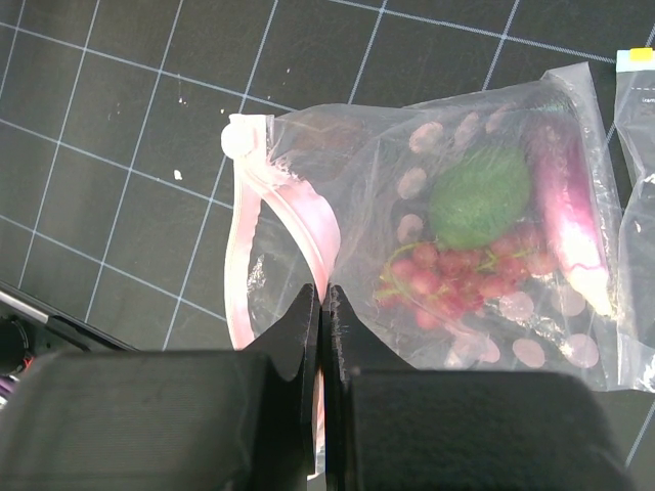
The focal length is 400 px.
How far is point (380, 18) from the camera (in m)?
0.359
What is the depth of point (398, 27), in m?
0.355
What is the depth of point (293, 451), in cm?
6.2
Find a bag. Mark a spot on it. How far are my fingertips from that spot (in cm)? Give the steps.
Where the fingertips would meet: at (321, 293), depth ≈ 14.9 cm
Bag: at (636, 63), depth ≈ 30.6 cm
Ahead = object depth - fingertip depth = 30.6 - 14.9 = 15.7 cm
Right of the fingertips ≈ 23.9 cm
Down from the fingertips ≈ -15.7 cm
Straight-line distance = sqrt(ahead^2 + right^2 + down^2) = sqrt(15.7^2 + 23.9^2 + (-15.7)^2) = 32.6 cm
